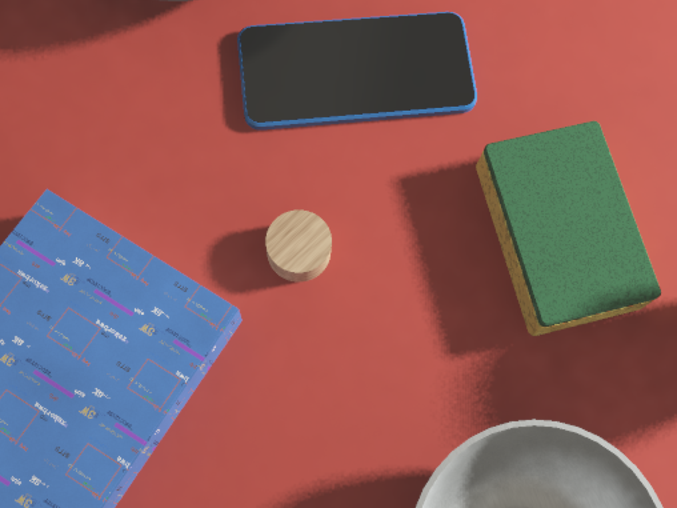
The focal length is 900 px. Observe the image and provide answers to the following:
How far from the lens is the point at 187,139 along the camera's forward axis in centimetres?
55.9

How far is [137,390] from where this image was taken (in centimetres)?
48.4

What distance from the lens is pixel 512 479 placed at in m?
0.497

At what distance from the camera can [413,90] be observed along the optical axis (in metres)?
0.566

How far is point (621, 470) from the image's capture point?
46.4 centimetres

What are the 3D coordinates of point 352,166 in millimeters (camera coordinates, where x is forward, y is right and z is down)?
(558, 9, -55)

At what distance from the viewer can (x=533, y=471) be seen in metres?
0.495

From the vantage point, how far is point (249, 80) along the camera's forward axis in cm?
56.3

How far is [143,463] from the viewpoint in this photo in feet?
1.631

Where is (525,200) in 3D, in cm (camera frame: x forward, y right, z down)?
(52.2, 10.9, -3.1)

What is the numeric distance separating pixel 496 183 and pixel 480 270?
0.054 meters

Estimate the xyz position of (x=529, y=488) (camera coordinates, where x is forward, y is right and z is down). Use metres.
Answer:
(0.499, 0.106, 0.130)

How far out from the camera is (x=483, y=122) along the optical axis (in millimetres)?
570

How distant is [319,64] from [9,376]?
258 mm
